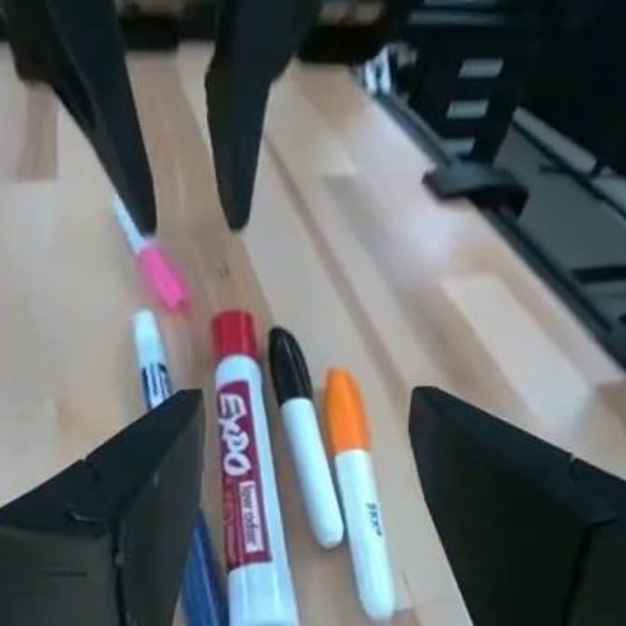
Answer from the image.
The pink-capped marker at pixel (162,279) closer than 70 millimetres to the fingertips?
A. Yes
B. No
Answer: B
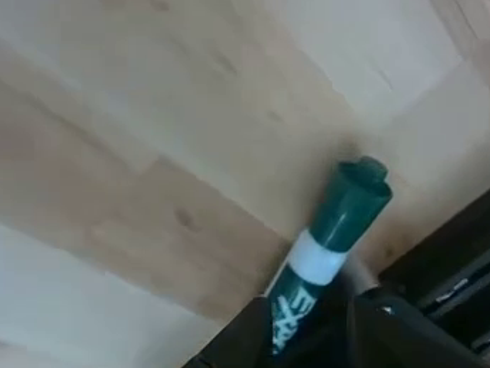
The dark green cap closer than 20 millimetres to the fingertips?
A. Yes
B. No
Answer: B
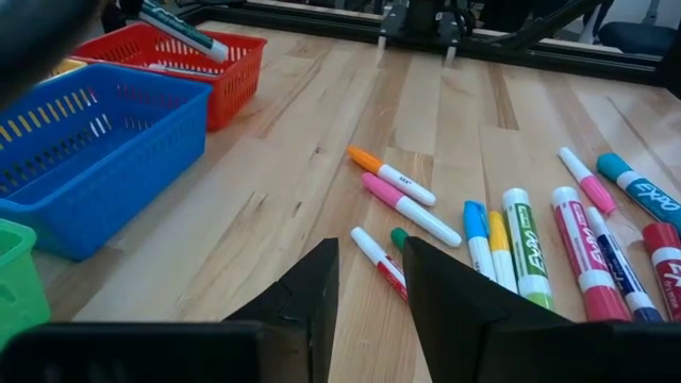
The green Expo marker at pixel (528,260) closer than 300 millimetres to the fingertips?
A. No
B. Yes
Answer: B
